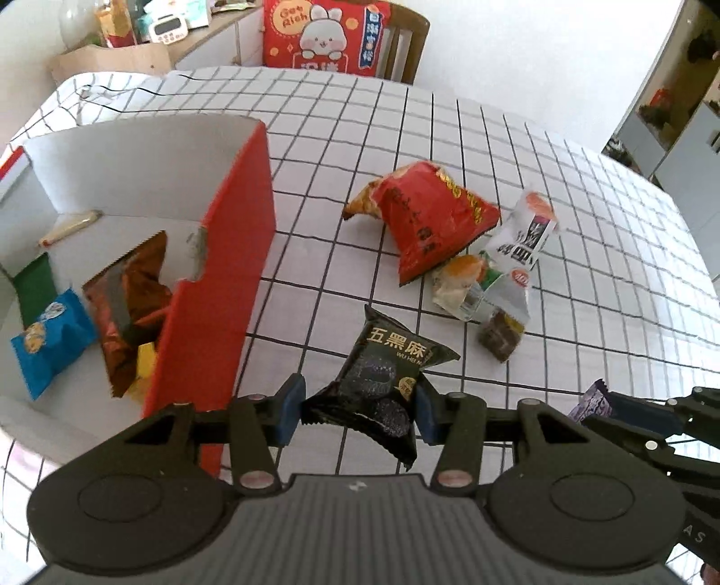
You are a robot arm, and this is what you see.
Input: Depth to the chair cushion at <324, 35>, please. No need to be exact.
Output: Estimated at 708 millimeters.
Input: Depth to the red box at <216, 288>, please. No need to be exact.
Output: Estimated at 163 millimeters.
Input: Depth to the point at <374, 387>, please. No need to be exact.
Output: Estimated at 128 millimeters.
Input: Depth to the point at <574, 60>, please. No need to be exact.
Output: Estimated at 720 millimeters.
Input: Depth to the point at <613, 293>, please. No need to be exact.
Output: Estimated at 288 millimeters.
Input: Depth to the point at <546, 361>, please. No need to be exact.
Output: Estimated at 244 millimeters.
